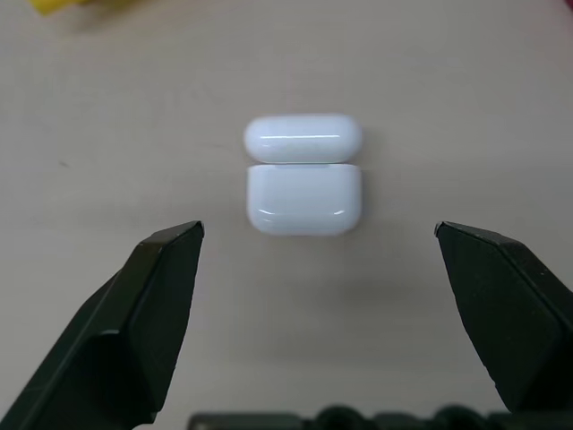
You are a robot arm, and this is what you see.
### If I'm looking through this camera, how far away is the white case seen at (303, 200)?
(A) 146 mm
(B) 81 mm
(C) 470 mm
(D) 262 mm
A

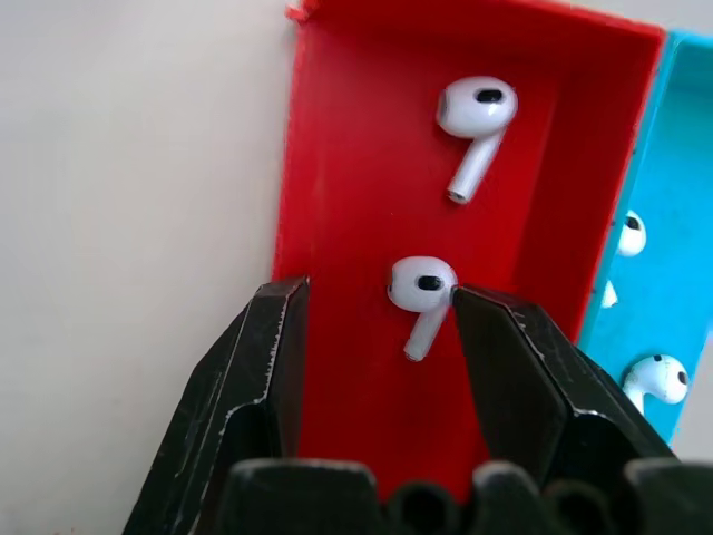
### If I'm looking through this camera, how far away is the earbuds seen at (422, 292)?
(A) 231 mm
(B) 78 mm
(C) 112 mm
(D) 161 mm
C

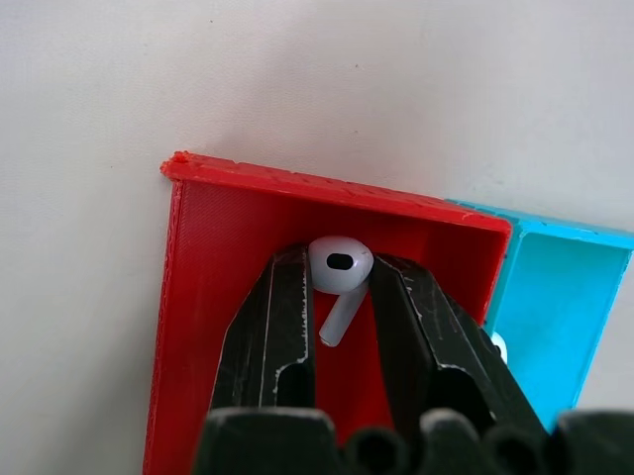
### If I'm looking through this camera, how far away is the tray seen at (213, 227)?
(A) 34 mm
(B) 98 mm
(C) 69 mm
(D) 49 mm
B

